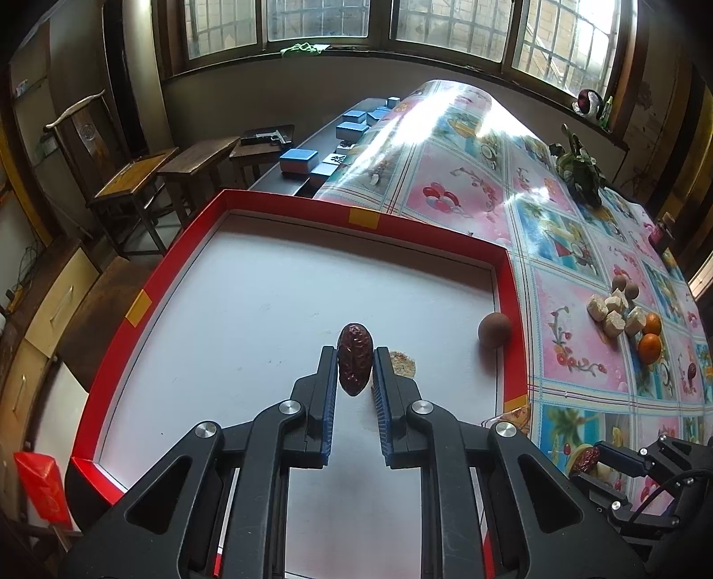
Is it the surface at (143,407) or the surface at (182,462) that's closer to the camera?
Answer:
surface at (182,462)
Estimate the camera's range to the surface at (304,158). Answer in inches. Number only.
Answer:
11.5
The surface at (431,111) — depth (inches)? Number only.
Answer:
14.0
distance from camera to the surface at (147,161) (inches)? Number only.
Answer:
39.2
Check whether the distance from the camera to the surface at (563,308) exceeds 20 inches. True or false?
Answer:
False.
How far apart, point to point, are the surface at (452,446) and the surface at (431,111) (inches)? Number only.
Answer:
17.7
